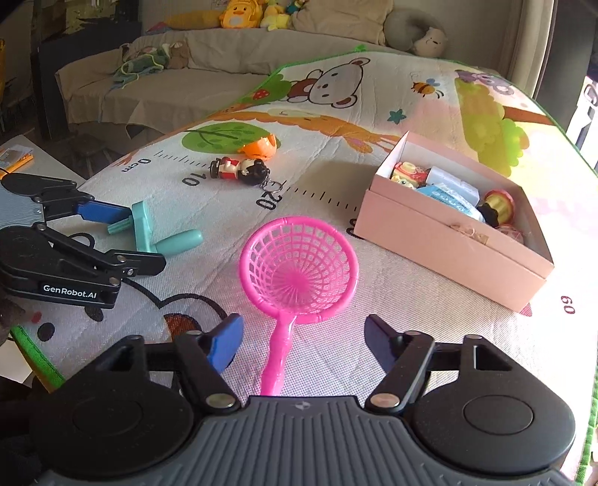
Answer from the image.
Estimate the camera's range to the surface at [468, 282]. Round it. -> 23 centimeters
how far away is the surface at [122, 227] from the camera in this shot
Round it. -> 22 centimeters
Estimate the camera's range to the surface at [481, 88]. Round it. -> 46 centimeters
